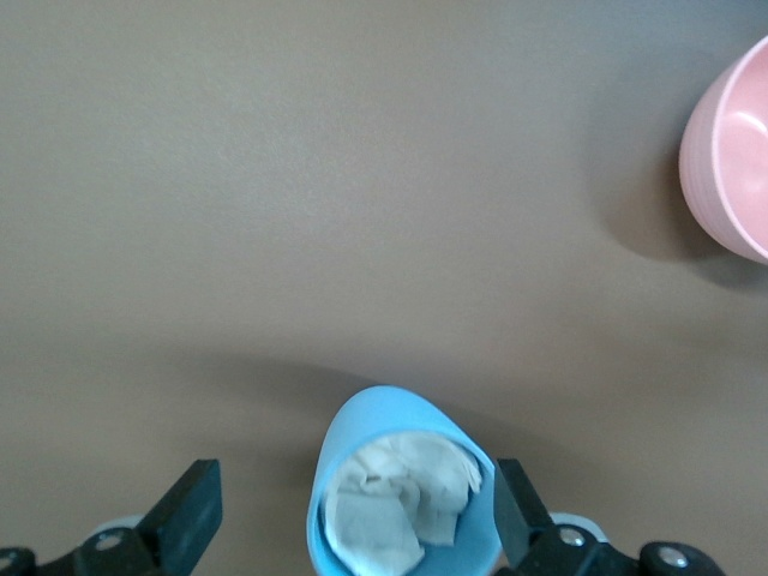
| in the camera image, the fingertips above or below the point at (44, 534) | above |
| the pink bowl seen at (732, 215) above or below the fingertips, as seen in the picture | above |
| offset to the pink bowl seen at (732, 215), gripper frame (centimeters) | right: 18.9 / up: 9.6 / forward: 8.3 |
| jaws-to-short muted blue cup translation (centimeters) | right: 0.8 / up: 0.1 / forward: 5.8 |
